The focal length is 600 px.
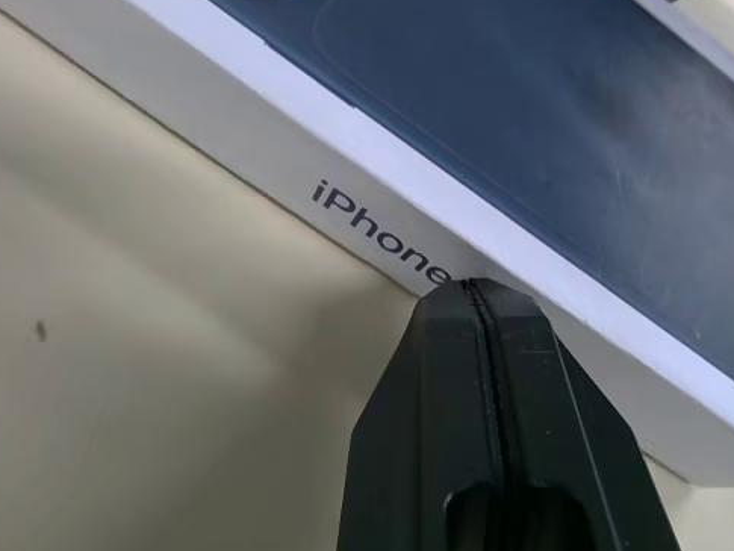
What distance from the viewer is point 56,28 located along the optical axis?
0.10 meters

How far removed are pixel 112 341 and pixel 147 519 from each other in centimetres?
2.5

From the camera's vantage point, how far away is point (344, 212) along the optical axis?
99 mm

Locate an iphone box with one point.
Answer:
[202,94]

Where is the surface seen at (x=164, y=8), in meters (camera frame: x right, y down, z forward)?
(-0.029, -0.039, 0.086)

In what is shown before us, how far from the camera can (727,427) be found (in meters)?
0.09

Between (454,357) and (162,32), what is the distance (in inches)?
2.44

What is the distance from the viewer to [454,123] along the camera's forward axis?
0.10 m

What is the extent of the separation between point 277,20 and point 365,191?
0.098 ft

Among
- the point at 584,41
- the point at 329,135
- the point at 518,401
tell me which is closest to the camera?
the point at 518,401

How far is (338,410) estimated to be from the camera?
98 millimetres

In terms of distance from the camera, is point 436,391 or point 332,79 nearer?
point 436,391

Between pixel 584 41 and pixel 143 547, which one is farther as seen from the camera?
pixel 584 41

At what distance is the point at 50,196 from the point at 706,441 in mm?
116

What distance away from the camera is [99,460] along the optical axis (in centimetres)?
8.3

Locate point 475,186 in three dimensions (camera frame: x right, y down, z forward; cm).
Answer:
(1.7, -1.4, 9.3)

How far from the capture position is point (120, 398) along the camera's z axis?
0.286 feet

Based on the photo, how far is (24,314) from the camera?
0.286ft
